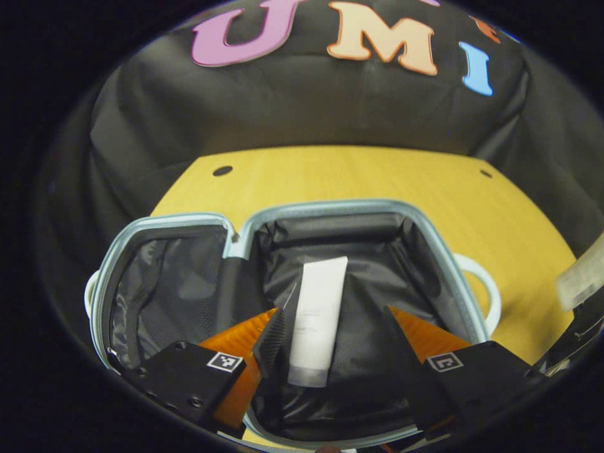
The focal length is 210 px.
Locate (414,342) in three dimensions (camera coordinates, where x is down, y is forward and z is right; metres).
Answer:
(0.069, 0.076, 0.056)

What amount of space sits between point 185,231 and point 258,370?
0.799ft

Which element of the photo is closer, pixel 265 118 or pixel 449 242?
pixel 449 242

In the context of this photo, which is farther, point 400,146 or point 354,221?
point 400,146

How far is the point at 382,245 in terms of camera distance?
10.02 inches

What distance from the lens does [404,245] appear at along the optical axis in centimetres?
23.8

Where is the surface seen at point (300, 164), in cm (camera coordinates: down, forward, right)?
(-17.6, 48.3, -0.8)

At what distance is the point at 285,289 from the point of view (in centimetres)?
22.7

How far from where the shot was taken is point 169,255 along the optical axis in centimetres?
23.8

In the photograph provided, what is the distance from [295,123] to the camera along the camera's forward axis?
1.592 feet

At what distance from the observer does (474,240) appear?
266mm

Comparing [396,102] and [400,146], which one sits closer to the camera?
[396,102]

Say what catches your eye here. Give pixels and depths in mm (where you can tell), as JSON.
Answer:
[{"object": "white tube", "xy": [314, 321]}, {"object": "open suitcase", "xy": [429, 236], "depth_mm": 192}]

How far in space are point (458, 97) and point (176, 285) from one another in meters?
0.875

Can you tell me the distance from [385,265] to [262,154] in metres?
0.481

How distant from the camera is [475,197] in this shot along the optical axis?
358mm

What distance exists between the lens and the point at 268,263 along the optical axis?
0.249 meters

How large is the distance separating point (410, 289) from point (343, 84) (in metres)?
0.542
